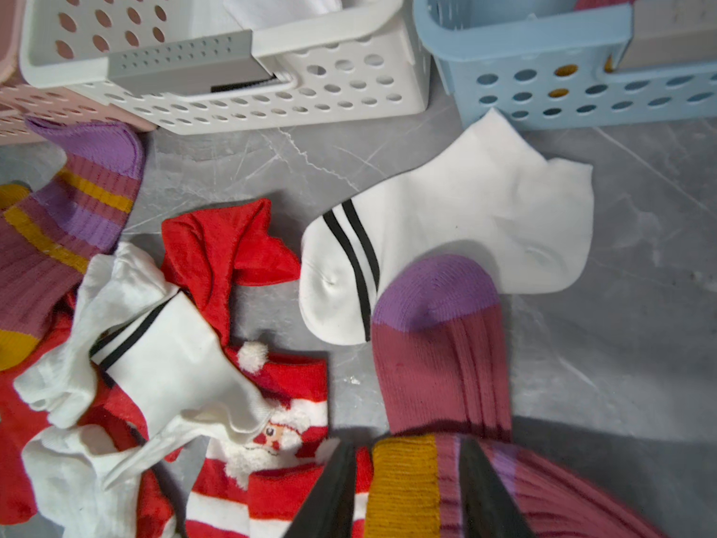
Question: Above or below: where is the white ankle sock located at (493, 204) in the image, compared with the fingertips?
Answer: above

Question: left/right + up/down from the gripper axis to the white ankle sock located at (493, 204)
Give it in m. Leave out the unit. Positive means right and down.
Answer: (+0.050, -0.043)

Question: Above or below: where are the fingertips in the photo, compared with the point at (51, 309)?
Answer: below

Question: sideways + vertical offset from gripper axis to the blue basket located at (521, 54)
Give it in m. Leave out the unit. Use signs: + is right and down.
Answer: (+0.037, -0.101)

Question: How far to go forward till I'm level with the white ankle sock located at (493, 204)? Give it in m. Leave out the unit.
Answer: 0.111

